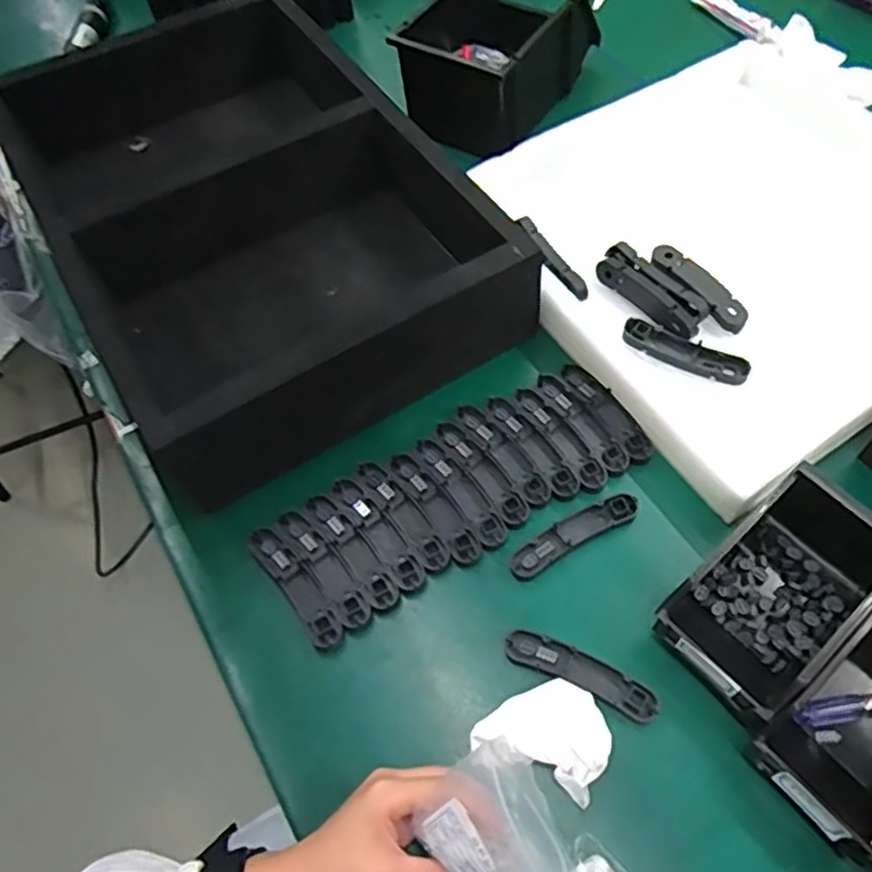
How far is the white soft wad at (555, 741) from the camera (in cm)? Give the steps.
Edge pixels: (492, 711), (604, 771)
Actual span ≈ 9.3 cm
Span in the image = sqrt((604 - 492)^2 + (771 - 711)^2) = 127 px
Focal length ≈ 690 px
Distance from the camera = focal length * actual span / span in the image = 690 * 9.3 / 127 = 50.5 cm
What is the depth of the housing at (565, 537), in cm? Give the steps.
Edge pixels: (510, 570), (635, 497)
Actual span ≈ 12.4 cm
Span in the image = sqrt((635 - 510)^2 + (570 - 497)^2) = 145 px
Distance from the camera = focal length * actual span / span in the image = 690 * 12.4 / 145 = 59.0 cm
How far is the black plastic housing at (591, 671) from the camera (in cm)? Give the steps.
Edge pixels: (506, 637), (658, 711)
Actual span ≈ 13.0 cm
Span in the image = sqrt((658 - 506)^2 + (711 - 637)^2) = 169 px
Distance from the camera = focal length * actual span / span in the image = 690 * 13.0 / 169 = 53.1 cm
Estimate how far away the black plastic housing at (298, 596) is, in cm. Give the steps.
Edge pixels: (257, 530), (337, 647)
Actual span ≈ 11.7 cm
Span in the image = sqrt((337 - 257)^2 + (647 - 530)^2) = 142 px
Distance from the camera = focal length * actual span / span in the image = 690 * 11.7 / 142 = 56.9 cm
